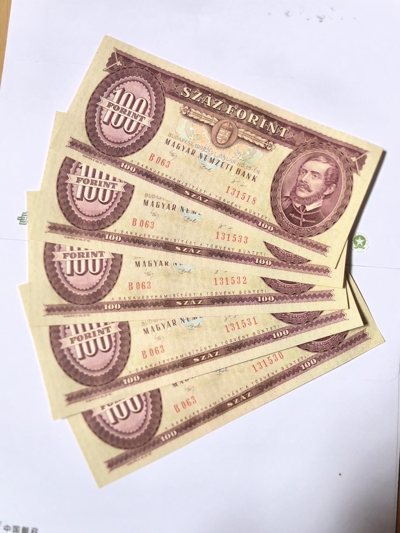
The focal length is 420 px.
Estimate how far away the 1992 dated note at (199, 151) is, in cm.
23.7
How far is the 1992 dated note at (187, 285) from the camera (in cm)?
23.0
